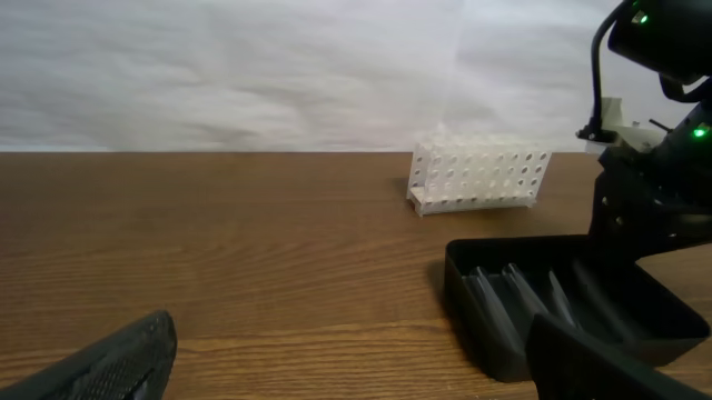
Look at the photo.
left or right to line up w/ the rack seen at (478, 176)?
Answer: right
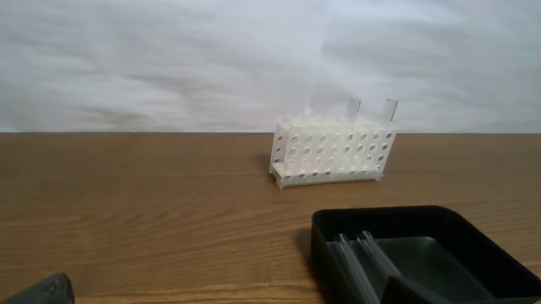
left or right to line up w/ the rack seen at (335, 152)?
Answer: right
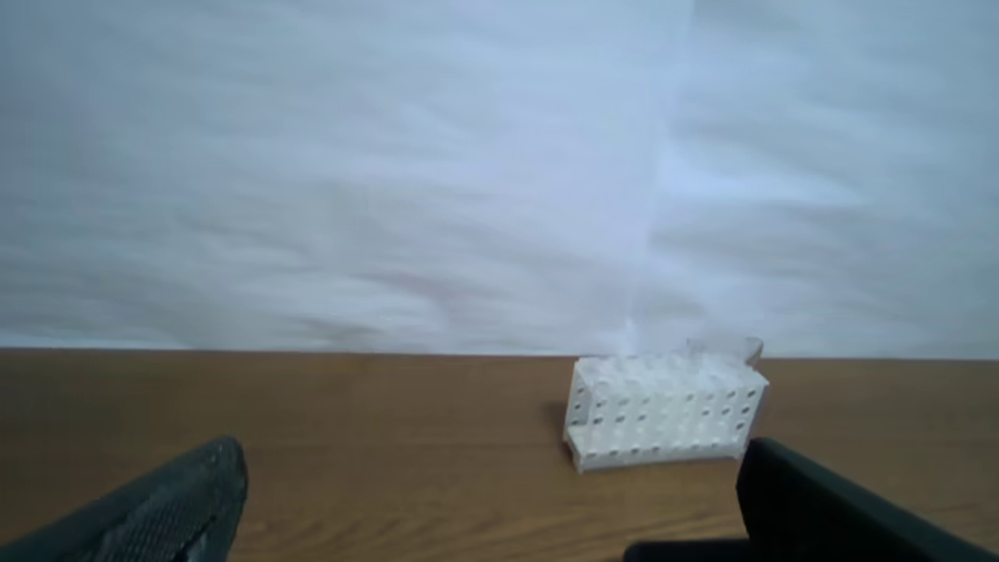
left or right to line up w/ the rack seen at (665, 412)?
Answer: right
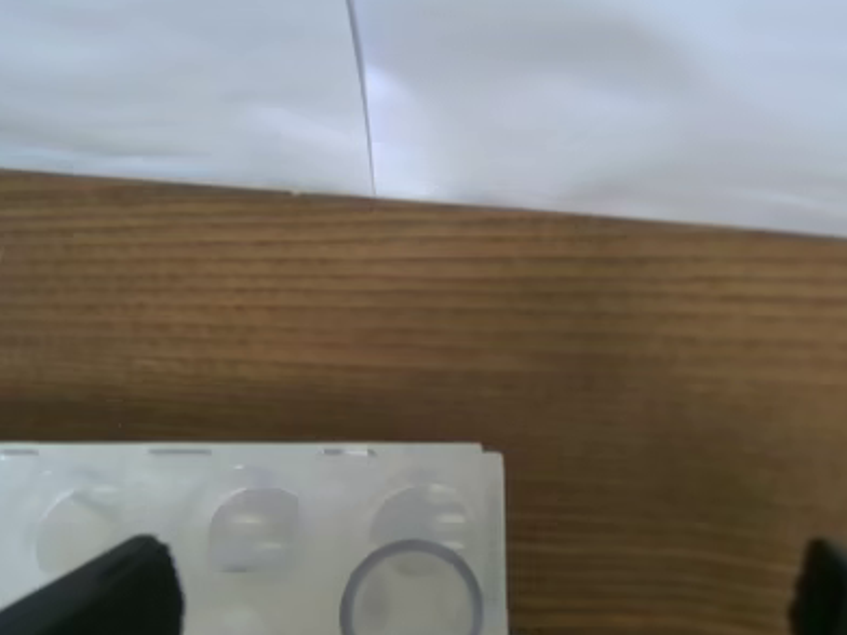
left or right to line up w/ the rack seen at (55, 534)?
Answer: left
